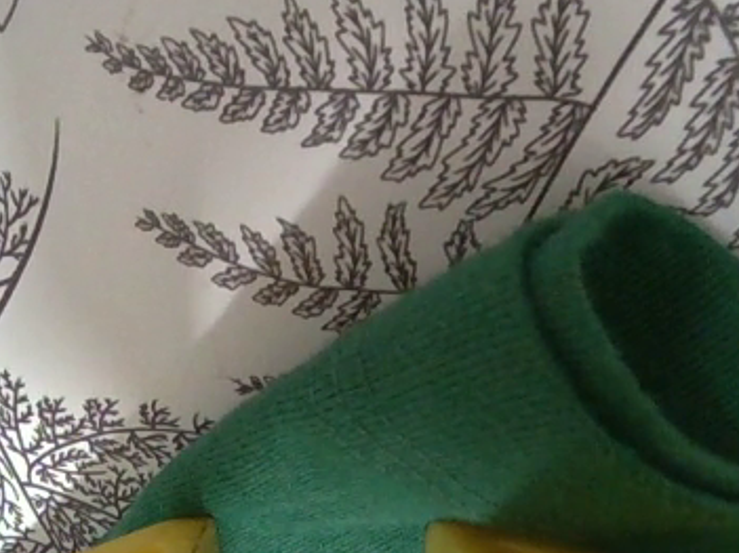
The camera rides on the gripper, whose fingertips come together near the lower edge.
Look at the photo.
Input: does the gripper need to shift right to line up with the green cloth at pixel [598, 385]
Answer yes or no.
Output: Yes.
